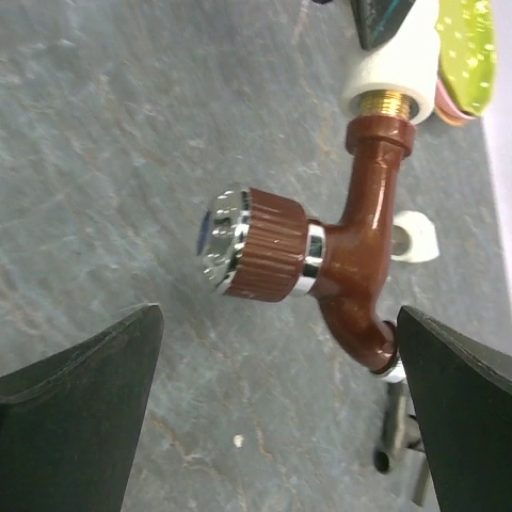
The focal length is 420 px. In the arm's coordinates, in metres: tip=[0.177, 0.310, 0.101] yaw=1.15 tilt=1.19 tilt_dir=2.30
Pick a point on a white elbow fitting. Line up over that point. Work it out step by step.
White elbow fitting: pixel (403, 66)
Going straight down, the gripper lands at: (152, 316)
Offset right in the image ≈ 0.024 m
Offset up in the image ≈ 0.089 m
Image right, in the arm's axes = (cos(yaw), sin(yaw)) = (cos(1.15), sin(1.15)) = (0.408, 0.913)
Image up, in the arm's axes = (-sin(yaw), cos(yaw)) = (-0.913, 0.408)
Move = offset right × image right + offset up × image up = 0.024 × (0.408, 0.913) + 0.089 × (-0.913, 0.408) = (-0.071, 0.058) m
New position = tip + move = (0.177, 0.310) + (-0.071, 0.058) = (0.106, 0.368) m
Length of the move = √((-0.071)² + 0.058²) = 0.092 m
Lined up before the move (within 0.02 m)? 0.092 ≥ 0.02, so no
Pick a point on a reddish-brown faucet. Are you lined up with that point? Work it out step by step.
Reddish-brown faucet: pixel (268, 253)
Going straight down, the gripper lands at: (152, 316)
Offset right in the image ≈ -0.021 m (as if seen from straight overhead; perspective puts the point's pixel right of the landing spot)
Offset up in the image ≈ 0.019 m
Image right, in the arm's axes = (cos(yaw), sin(yaw)) = (cos(1.15), sin(1.15)) = (0.408, 0.913)
Image up, in the arm's axes = (-sin(yaw), cos(yaw)) = (-0.913, 0.408)
Move = offset right × image right + offset up × image up = -0.021 × (0.408, 0.913) + 0.019 × (-0.913, 0.408) = (-0.026, -0.011) m
New position = tip + move = (0.177, 0.310) + (-0.026, -0.011) = (0.151, 0.299) m
Length of the move = √((-0.026)² + (-0.011)²) = 0.028 m
Lined up (within 0.02 m)? 0.028 ≥ 0.02, so no
